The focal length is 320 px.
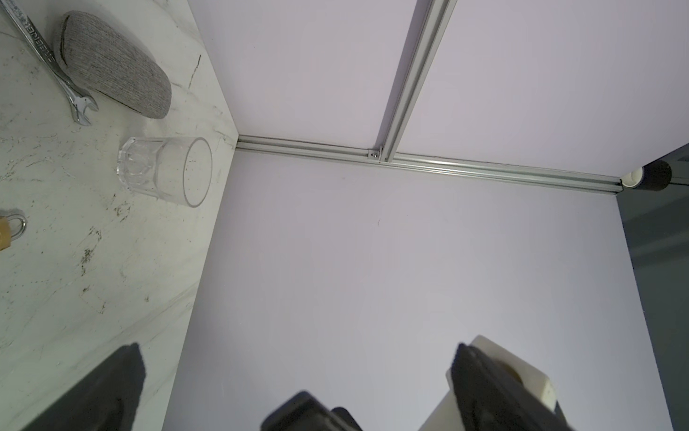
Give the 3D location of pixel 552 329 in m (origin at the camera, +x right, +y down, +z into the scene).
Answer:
(0.430, 0.218, 0.762)

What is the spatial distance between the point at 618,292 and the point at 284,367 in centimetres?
73.9

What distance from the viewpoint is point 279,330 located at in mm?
708

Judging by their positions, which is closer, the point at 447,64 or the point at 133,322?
the point at 133,322

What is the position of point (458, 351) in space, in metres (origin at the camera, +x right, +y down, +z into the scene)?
(0.033, 0.037, 0.104)

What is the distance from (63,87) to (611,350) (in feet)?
3.32

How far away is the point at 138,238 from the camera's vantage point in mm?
408

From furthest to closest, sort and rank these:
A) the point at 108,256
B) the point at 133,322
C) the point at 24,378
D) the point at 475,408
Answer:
the point at 133,322 > the point at 108,256 > the point at 24,378 > the point at 475,408

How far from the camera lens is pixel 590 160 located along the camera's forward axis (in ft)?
2.60

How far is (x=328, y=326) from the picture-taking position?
2.365ft

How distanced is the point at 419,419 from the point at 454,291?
25.2 cm

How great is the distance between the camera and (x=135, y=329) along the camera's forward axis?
0.44m

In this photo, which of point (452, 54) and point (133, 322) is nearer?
point (133, 322)

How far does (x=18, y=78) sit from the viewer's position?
0.21 m

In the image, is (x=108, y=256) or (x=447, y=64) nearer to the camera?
(x=108, y=256)

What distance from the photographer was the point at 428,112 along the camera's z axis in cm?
66.7

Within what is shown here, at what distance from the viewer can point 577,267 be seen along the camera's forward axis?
0.81m

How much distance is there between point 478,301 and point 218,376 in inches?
22.79

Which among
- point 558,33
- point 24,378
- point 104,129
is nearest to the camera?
point 24,378

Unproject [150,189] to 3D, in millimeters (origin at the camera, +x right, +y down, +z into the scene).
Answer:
(-233, -29, 351)

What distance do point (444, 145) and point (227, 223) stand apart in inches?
21.74

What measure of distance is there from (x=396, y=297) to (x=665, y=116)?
0.59m

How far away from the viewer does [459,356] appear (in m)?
0.10
